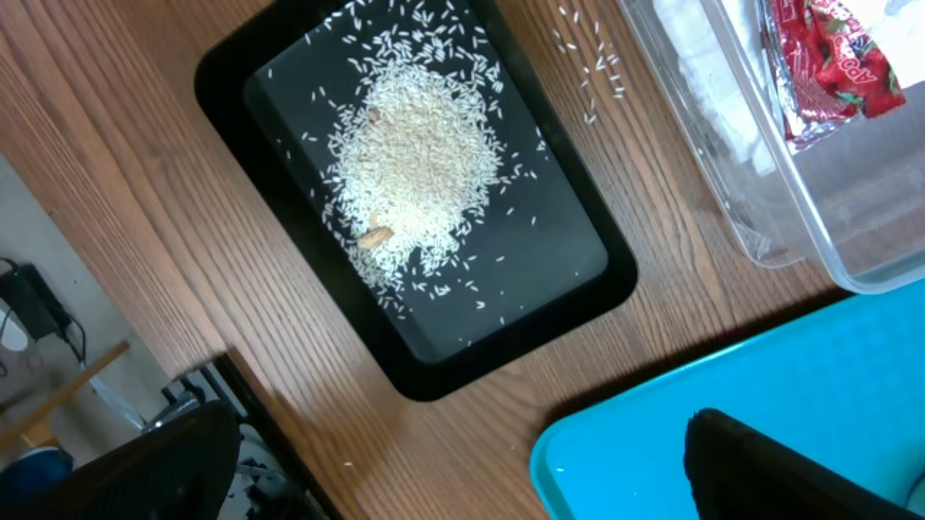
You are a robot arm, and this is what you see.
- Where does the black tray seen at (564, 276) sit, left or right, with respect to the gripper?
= right
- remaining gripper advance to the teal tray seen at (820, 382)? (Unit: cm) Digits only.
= 20.6
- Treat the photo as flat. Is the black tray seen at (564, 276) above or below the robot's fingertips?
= above
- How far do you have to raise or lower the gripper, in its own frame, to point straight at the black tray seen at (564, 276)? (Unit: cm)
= 9.0 down
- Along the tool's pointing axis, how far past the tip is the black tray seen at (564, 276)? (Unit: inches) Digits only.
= 9.3
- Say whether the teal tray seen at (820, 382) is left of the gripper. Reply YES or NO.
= NO
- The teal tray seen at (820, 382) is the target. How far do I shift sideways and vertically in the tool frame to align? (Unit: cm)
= 26.9 right / 16.4 down
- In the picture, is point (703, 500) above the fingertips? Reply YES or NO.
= NO
